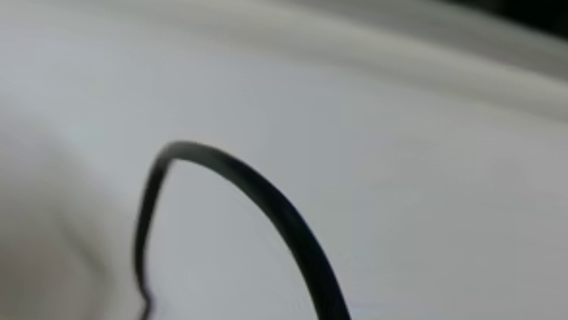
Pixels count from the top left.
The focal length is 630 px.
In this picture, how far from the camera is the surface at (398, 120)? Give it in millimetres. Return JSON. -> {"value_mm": 302}
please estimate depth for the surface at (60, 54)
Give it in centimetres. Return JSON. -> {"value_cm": 24.9}
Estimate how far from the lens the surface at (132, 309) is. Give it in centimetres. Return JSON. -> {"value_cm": 35.9}
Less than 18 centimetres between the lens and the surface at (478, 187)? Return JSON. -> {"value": false}
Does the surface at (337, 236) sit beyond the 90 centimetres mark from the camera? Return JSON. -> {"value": false}
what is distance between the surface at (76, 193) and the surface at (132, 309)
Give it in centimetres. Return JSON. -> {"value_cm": 9.4}
